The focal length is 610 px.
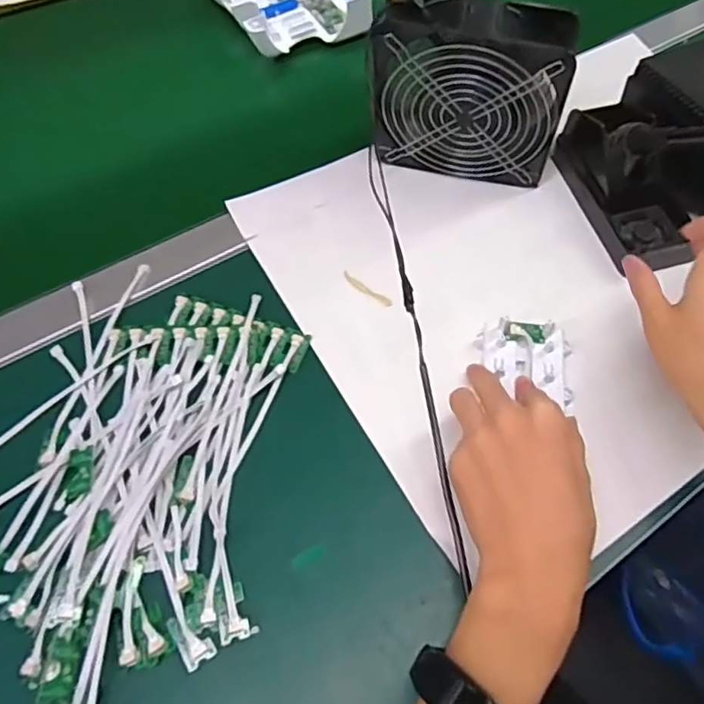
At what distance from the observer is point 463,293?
538 mm

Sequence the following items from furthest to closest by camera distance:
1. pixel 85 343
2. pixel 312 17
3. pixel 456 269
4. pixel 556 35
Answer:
pixel 312 17 > pixel 456 269 > pixel 85 343 > pixel 556 35

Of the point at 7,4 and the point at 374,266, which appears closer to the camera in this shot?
the point at 374,266

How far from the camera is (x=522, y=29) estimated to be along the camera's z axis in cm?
42.3

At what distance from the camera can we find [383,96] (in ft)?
1.543

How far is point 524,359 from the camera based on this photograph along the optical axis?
0.440 metres

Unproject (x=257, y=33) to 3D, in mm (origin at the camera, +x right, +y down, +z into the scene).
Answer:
(-92, -312, 584)

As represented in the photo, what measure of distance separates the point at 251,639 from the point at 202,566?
5.0cm

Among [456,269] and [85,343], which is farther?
[456,269]

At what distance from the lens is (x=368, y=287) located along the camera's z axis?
0.483 meters

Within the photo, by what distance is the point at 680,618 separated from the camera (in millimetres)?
753

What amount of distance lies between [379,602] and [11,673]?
0.648 ft

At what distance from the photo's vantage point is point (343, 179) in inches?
20.74

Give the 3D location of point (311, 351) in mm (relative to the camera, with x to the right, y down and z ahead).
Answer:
(-27, -3, 464)

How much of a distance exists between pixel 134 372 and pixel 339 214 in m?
0.198

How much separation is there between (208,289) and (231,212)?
7.3cm

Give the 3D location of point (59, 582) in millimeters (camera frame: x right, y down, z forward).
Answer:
(-163, 128, 397)

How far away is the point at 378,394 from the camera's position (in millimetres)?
445

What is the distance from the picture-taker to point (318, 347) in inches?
18.34

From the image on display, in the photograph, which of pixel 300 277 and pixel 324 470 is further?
pixel 300 277

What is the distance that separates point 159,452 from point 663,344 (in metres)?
0.333

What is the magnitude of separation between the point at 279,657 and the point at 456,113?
388 mm

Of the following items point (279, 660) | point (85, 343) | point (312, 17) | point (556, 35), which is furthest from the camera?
point (312, 17)
